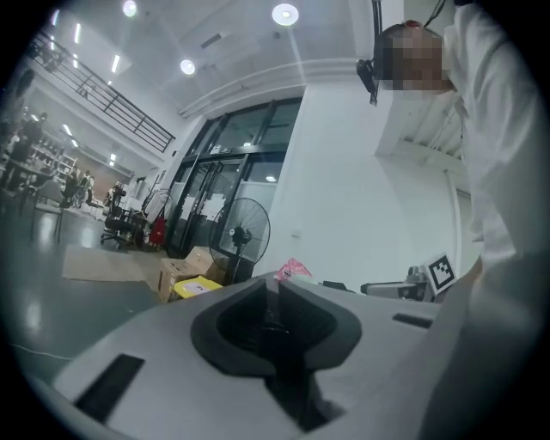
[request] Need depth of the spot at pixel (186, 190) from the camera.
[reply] 3.06 meters
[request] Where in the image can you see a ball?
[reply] not in the image
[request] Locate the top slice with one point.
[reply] not in this picture
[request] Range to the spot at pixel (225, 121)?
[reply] 3.66 meters
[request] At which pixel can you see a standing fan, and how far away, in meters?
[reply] (238, 237), 1.30 meters
